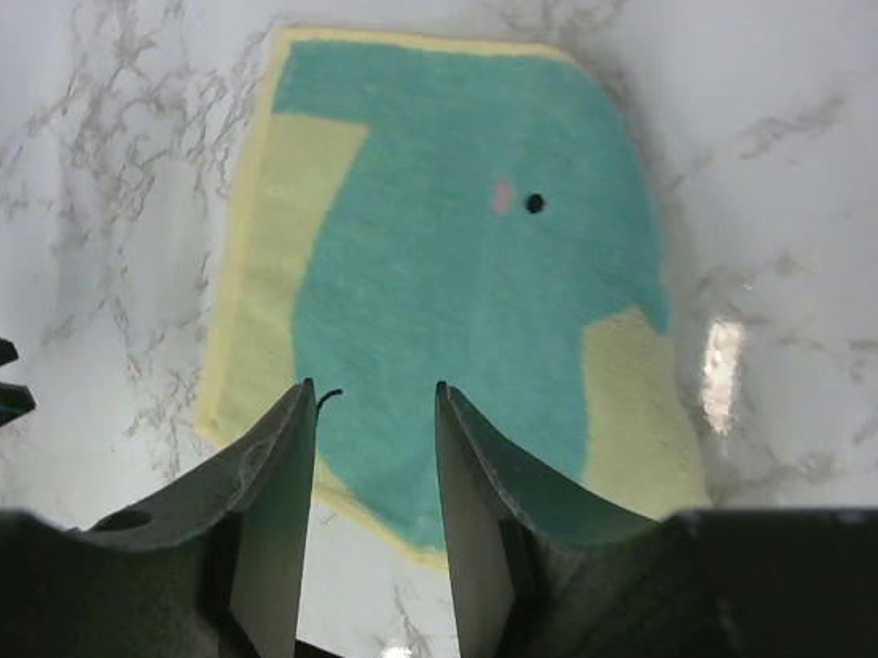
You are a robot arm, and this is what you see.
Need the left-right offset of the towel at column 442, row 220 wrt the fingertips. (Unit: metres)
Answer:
0.033 metres to the right, approximately.
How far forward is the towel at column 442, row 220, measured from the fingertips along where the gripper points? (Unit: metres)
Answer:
Approx. 0.151 metres.
